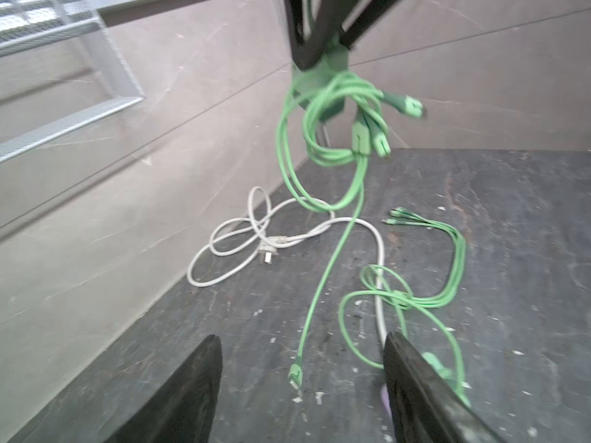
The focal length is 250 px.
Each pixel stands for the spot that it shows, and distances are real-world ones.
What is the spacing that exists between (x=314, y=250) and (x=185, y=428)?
14.36 inches

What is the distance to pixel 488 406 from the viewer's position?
218 mm

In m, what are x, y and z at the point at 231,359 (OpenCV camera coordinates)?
(-0.084, 0.169, 0.339)

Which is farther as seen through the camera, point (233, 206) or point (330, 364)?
point (233, 206)

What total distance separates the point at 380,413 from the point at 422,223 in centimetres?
25.0

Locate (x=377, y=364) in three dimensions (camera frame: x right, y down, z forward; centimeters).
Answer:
(8.9, 14.4, 27.3)

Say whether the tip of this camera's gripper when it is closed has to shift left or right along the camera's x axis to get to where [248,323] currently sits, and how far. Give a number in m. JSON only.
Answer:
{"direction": "left", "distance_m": 0.070}

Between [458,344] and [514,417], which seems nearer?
[514,417]

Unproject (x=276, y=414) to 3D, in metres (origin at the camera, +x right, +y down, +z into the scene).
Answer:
(-0.019, 0.192, 0.274)

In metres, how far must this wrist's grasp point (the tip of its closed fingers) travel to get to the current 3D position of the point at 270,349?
0.26

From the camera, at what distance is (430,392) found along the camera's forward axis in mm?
66

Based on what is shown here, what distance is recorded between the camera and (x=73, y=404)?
1.238 ft

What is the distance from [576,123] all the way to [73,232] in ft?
2.82

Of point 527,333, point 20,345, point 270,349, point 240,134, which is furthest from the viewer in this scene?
point 240,134

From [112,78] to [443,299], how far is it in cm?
53.3

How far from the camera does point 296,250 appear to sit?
0.45 meters

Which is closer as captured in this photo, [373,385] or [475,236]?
[373,385]

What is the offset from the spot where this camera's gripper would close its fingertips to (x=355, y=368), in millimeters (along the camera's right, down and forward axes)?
(64, 104, 181)

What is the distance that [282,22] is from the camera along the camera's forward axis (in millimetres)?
605

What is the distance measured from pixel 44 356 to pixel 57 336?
0.095 ft

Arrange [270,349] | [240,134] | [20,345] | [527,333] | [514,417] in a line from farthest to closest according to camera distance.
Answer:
1. [240,134]
2. [20,345]
3. [270,349]
4. [527,333]
5. [514,417]

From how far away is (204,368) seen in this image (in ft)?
0.27

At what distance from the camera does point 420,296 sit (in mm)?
309

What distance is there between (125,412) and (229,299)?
6.94 inches

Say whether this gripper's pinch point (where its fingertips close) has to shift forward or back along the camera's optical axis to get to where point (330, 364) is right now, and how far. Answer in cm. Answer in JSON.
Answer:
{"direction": "forward", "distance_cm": 19.3}

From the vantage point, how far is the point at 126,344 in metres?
0.43

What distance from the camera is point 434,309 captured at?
11.45 inches
